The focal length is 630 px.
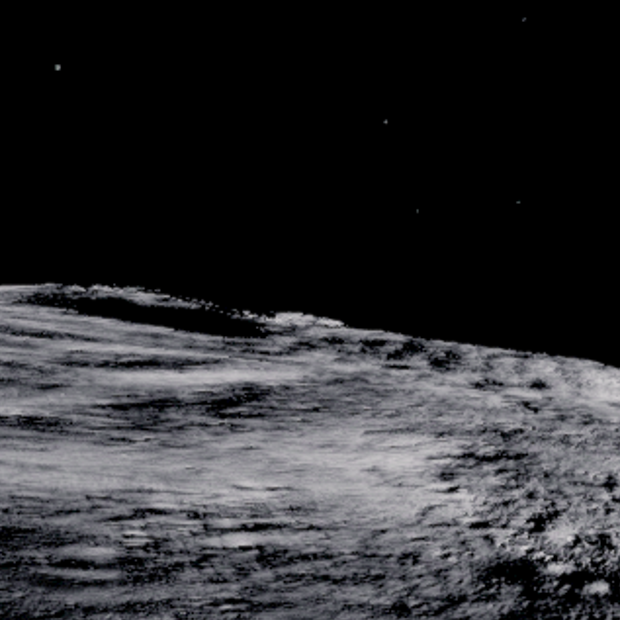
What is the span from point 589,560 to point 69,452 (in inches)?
720

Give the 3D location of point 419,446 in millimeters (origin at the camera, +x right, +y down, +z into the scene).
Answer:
(6666, 8462, 36344)

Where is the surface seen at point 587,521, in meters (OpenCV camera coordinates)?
(11.02, 8.49, 22.84)

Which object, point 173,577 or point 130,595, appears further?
point 173,577

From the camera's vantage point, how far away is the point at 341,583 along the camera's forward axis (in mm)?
14207

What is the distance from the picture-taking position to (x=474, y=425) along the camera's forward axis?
4500 centimetres

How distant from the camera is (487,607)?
13.9 metres

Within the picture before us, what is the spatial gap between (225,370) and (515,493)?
40.0 m

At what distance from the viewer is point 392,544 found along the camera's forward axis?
17.7 m

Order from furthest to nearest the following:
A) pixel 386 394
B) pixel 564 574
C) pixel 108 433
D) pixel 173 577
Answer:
pixel 386 394, pixel 108 433, pixel 564 574, pixel 173 577

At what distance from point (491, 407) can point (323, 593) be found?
45815mm

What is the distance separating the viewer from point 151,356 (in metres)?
67.4

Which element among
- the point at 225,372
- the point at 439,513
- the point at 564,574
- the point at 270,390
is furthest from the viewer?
the point at 225,372

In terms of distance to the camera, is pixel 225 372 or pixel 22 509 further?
pixel 225 372

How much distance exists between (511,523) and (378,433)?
1834cm

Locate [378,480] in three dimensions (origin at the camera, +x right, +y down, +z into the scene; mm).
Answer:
(3034, 7555, 26308)

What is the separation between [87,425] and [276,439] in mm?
9466

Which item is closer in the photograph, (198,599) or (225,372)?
(198,599)

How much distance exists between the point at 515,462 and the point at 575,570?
1800 cm

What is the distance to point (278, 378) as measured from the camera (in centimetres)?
5904

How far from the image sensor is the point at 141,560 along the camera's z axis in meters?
13.9

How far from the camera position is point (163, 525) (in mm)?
16607

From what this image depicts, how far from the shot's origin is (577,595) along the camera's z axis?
1526cm
